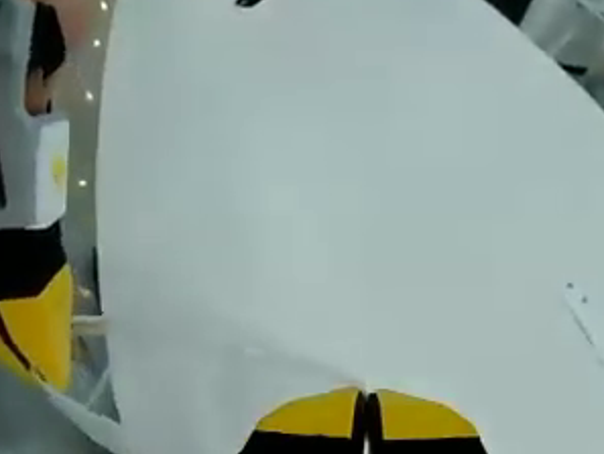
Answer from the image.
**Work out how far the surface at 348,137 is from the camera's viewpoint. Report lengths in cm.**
64.2 cm

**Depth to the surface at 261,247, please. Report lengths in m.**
0.498 m

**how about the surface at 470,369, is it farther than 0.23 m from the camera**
Yes

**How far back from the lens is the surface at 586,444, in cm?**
39.0 cm

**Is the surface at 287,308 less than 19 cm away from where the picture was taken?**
No

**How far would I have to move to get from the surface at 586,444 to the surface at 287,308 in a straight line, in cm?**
40.1 cm

